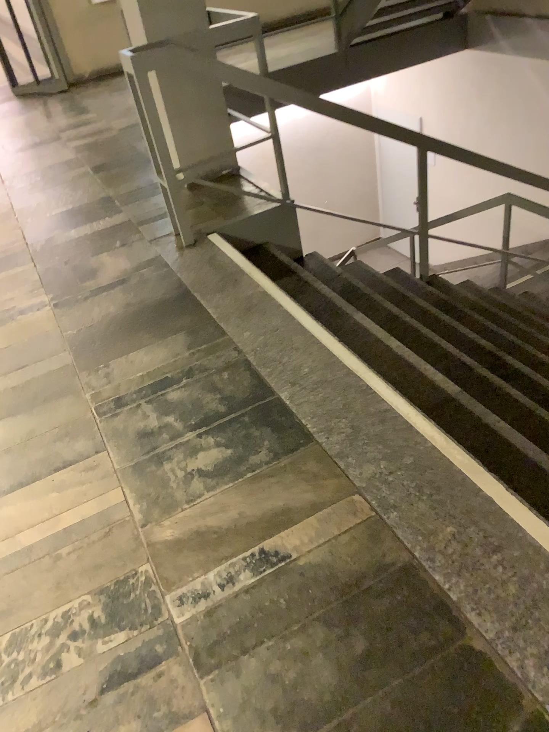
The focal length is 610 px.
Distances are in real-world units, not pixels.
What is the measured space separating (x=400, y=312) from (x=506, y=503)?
5.03ft

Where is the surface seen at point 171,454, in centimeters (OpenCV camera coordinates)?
(-32, 30, 192)

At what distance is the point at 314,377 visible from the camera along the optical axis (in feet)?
6.88

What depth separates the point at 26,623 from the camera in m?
1.52

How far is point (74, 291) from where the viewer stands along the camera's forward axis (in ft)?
9.57

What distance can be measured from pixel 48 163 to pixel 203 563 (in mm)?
4169

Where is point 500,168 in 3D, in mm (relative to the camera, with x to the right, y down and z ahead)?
(1442, -1202, 3852)

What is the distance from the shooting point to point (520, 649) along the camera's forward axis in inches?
50.0

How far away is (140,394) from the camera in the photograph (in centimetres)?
219

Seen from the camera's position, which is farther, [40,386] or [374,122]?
[374,122]

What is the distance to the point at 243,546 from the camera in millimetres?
1594

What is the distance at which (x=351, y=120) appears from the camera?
10.4 feet

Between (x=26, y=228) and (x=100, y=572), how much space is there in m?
2.74

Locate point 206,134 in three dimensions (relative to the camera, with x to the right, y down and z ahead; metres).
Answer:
(-0.40, -1.33, 3.61)

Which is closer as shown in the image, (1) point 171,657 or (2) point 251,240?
(1) point 171,657

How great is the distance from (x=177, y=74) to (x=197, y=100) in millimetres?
671

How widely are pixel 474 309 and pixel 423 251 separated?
50 centimetres

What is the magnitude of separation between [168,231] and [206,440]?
5.53ft

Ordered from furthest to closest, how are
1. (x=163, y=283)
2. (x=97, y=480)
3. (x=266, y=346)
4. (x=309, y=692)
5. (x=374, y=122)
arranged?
(x=374, y=122) > (x=163, y=283) > (x=266, y=346) > (x=97, y=480) > (x=309, y=692)

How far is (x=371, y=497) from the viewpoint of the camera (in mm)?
1646

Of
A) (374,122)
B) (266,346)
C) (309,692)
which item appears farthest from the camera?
(374,122)

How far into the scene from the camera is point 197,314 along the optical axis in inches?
101

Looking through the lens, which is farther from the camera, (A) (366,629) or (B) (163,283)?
(B) (163,283)
